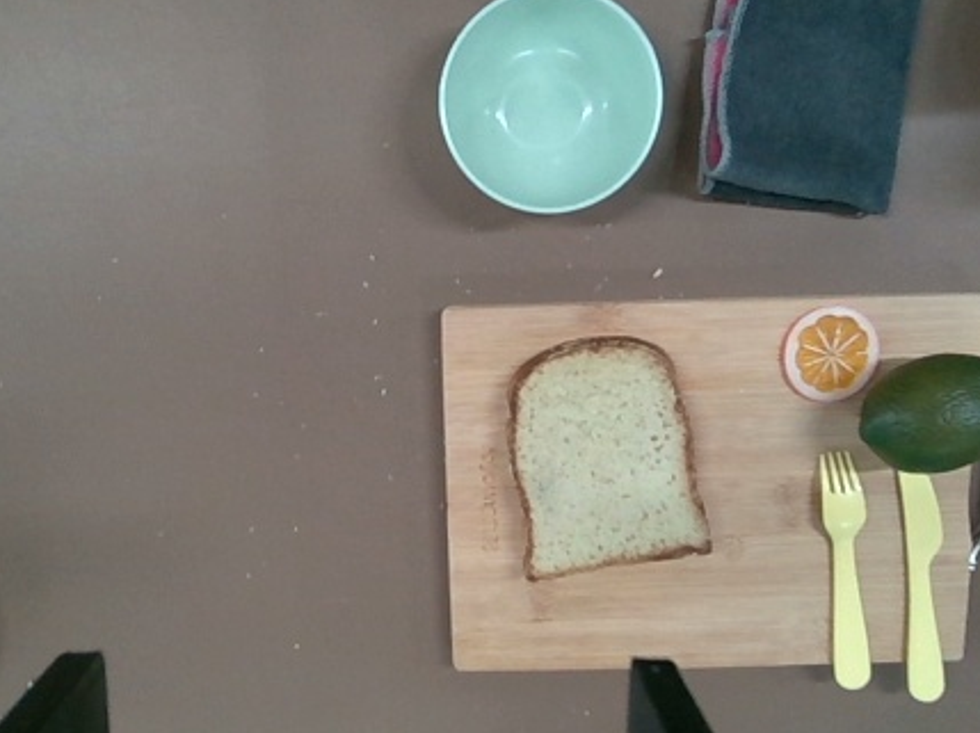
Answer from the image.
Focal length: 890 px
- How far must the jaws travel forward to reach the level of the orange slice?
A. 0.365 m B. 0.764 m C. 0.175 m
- A
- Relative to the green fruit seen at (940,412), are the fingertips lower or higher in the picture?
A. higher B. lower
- B
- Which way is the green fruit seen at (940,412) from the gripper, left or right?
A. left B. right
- B
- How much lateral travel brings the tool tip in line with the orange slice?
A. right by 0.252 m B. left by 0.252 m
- A
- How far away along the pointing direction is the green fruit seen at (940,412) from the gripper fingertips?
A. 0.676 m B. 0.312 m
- B
